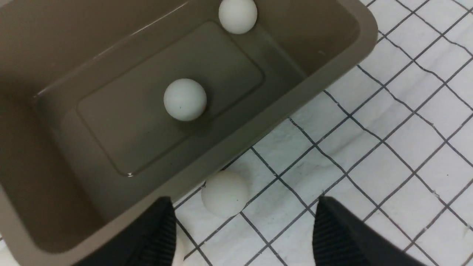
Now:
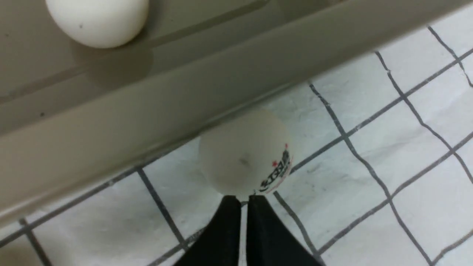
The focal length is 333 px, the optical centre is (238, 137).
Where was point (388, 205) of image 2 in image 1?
[345, 177]
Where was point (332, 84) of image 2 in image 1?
[303, 118]
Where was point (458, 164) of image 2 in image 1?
[386, 148]
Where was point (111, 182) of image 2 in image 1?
[201, 187]
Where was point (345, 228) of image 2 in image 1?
[321, 192]
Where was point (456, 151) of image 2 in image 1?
[385, 141]
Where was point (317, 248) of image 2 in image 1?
[307, 205]
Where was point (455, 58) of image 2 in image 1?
[382, 85]
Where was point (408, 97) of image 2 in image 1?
[353, 115]
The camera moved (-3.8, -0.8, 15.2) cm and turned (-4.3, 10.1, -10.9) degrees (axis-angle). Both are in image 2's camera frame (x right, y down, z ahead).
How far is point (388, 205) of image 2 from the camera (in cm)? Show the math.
In image 1: (345, 177)
Lens distortion: small
Corrected for the turn = (345, 177) rotated by (4.3, -10.1, 10.9) degrees = (276, 164)
Disparity in x = 276 − 388 = -112 px
Pixels from centre = 276 − 238 = 38 px
Depth = (focal length × move right − pixels from centre × move ahead) ÷ disparity = (333 × (-3.8) − 38 × 15.2) ÷ (-112) = (-1265.4 − 577.6) ÷ (-112) = -1843 ÷ (-112) = 16.5 cm
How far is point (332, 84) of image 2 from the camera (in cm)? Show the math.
In image 1: (303, 118)
Lens distortion: small
Corrected for the turn = (303, 118) rotated by (4.3, -10.1, 10.9) degrees = (249, 100)
Disparity in x = 249 − 332 = -83 px
Pixels from centre = 249 − 238 = 11 px
Depth = (focal length × move right − pixels from centre × move ahead) ÷ disparity = (333 × (-3.8) − 11 × 15.2) ÷ (-83) = (-1265.4 − 167.2) ÷ (-83) = -1432.6 ÷ (-83) = 17.3 cm
